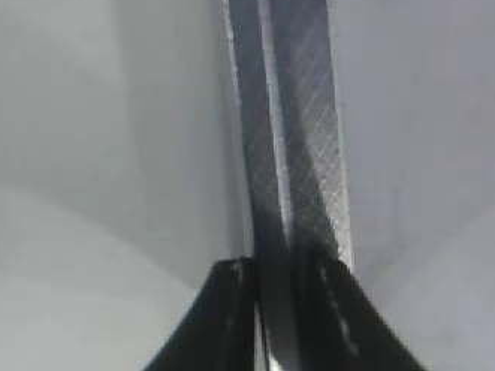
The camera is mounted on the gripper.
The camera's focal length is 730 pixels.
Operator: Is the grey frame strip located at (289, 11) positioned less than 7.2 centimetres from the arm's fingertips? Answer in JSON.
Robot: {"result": true}
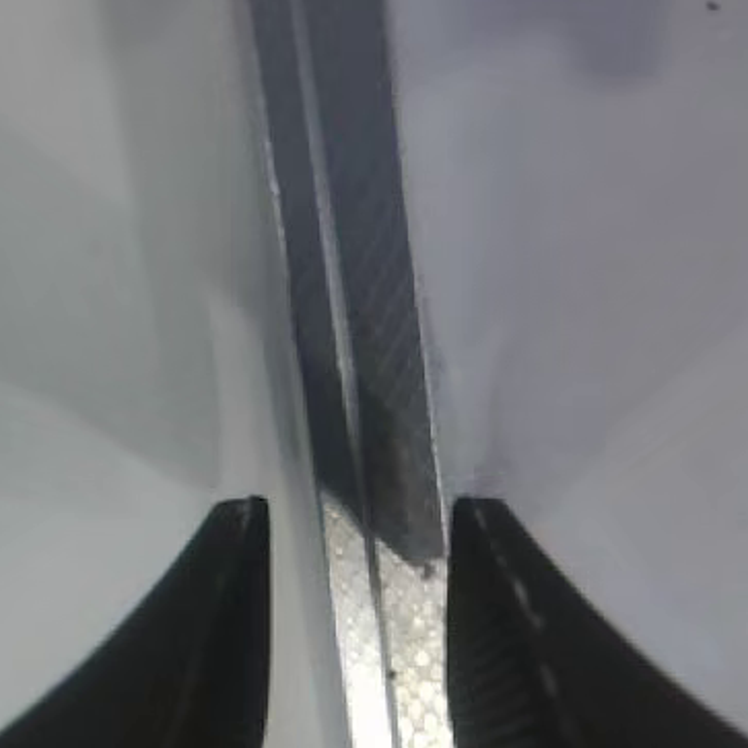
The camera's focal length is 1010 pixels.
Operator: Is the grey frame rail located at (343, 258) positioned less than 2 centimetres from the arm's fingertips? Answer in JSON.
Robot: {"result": false}
